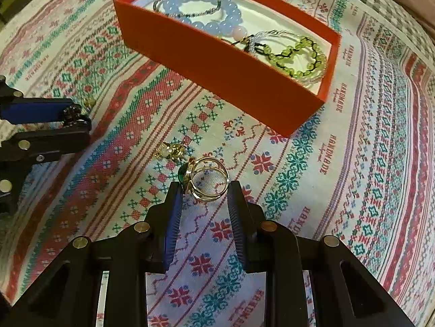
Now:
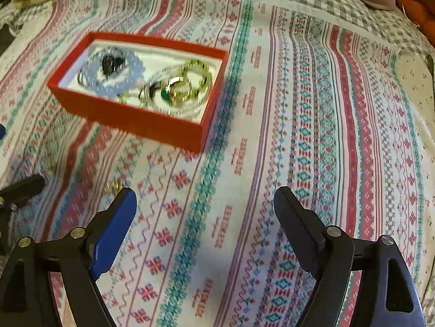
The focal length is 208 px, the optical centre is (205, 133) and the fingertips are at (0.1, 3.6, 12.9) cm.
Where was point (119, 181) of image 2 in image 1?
[181, 145]
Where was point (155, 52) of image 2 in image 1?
[255, 8]
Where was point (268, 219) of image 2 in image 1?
[340, 232]
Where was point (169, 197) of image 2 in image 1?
[242, 181]
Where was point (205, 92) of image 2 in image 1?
[319, 68]
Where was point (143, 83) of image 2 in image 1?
[244, 33]
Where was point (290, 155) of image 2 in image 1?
[370, 167]
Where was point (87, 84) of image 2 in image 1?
[166, 13]
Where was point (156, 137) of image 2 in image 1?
[239, 103]
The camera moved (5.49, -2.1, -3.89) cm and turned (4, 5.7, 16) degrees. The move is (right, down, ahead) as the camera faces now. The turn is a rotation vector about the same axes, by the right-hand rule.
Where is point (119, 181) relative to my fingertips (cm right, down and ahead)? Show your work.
Match in image 1: (181, 145)
Lens distortion: too large to triangulate
Estimated depth ≈ 18.5 cm
Right of the camera ≈ -8.4 cm
Down from the camera ≈ 4.6 cm
From the fingertips = (right, down, depth) - fingertips = (-8.4, 4.6, 18.5) - (0.1, 3.6, 12.9) = (-8.5, 1.0, 5.6) cm
If I closed now, would that point be between the fingertips? no
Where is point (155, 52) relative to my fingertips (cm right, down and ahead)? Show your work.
Match in image 1: (255, 8)
Lens distortion: too large to triangulate
Estimated depth ≈ 21.1 cm
Right of the camera ≈ -5.6 cm
Down from the camera ≈ -9.0 cm
From the fingertips = (right, down, depth) - fingertips = (-5.6, -9.0, 21.1) - (0.1, 3.6, 12.9) = (-5.7, -12.6, 8.2) cm
If I closed now, would that point be between the fingertips? no
